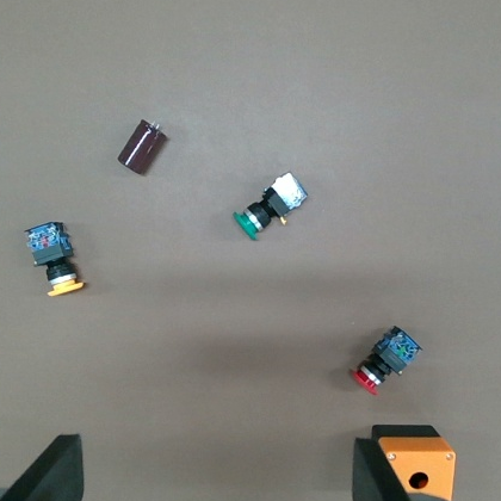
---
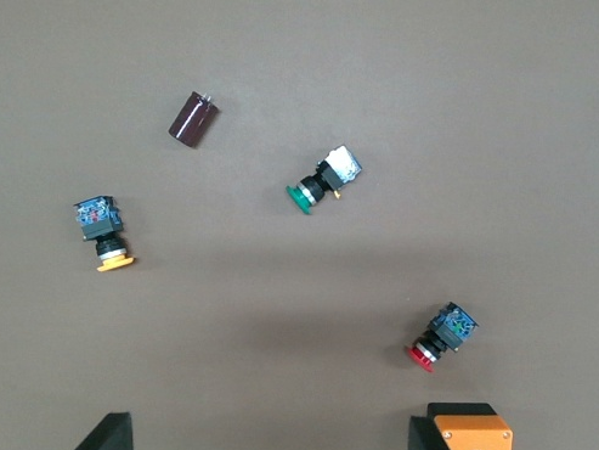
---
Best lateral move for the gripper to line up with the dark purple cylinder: left.
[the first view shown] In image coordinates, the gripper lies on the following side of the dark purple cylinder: right.
